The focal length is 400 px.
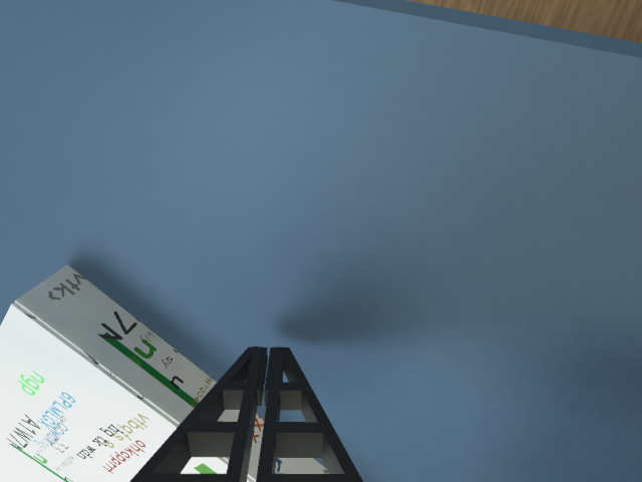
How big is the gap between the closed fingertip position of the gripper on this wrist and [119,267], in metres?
0.051

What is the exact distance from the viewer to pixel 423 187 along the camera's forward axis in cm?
8.1

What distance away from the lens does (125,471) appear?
13.9cm

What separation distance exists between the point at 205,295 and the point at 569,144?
9.4cm

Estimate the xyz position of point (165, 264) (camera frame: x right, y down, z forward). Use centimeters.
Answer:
(-4.4, 0.7, 11.1)

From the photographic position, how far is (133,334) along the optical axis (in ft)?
0.402

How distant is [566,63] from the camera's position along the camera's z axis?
65 millimetres

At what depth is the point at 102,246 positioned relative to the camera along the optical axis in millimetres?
114

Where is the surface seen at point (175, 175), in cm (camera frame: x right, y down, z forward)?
(-3.5, -1.6, 9.5)

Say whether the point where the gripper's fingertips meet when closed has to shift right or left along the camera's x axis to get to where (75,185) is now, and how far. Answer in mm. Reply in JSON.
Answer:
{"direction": "left", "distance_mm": 51}

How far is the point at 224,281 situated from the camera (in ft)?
0.356

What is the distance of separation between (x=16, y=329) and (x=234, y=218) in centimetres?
7.3

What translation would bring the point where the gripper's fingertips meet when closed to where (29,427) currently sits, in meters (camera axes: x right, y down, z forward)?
(-0.090, 0.036, 0.033)

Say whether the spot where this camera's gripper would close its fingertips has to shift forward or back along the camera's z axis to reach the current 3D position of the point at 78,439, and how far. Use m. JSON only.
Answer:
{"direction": "forward", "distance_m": 0.028}

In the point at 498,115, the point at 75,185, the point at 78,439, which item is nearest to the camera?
the point at 498,115

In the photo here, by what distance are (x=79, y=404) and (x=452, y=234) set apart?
0.123 meters

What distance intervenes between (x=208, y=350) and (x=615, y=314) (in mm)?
108

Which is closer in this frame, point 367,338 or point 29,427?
point 367,338

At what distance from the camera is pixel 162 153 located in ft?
0.305

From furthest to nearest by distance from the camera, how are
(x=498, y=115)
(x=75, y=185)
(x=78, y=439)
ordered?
1. (x=78, y=439)
2. (x=75, y=185)
3. (x=498, y=115)

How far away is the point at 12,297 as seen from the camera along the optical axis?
0.137 metres

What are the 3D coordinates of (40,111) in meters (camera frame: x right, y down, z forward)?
(-0.068, -0.031, 0.096)

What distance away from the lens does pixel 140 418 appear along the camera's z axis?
119 millimetres

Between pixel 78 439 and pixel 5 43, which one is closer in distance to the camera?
pixel 5 43
